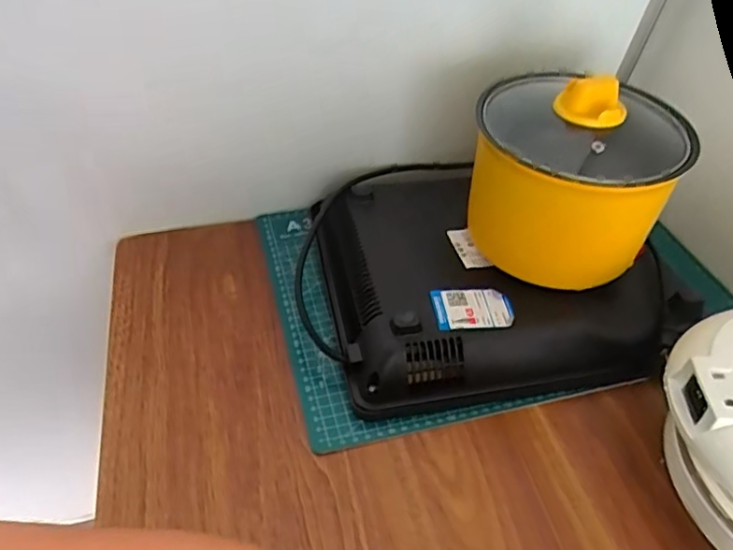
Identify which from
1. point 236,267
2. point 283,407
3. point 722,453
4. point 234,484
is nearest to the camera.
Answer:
point 722,453

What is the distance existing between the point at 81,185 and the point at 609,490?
0.490m

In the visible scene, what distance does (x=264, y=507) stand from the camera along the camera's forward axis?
410 millimetres

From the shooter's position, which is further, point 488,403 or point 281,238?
point 281,238

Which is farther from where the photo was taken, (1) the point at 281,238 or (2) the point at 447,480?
(1) the point at 281,238

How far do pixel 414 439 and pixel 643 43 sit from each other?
49.4 centimetres

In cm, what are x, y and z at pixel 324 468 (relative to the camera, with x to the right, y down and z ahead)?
(-3.1, 14.5, 43.8)

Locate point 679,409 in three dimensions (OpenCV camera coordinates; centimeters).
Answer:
(21.8, 9.3, 40.7)

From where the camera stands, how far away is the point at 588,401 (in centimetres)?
49.8

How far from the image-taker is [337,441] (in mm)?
452

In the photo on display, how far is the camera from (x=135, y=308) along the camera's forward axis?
0.539m

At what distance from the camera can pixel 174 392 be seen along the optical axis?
1.573ft

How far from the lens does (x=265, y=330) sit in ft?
1.722

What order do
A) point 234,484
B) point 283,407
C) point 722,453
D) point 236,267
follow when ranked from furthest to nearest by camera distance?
point 236,267, point 283,407, point 234,484, point 722,453

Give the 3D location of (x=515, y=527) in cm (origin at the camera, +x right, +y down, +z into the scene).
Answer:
(10.5, 17.7, 41.1)

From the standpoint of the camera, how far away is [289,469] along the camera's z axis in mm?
432

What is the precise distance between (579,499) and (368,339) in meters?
0.197

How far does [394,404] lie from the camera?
46.6 cm

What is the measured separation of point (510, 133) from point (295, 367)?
0.289 meters

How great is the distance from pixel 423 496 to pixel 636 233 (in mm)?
268

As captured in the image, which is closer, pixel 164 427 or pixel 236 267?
pixel 164 427

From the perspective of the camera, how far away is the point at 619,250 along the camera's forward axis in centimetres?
48.4

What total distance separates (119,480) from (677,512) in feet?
1.322
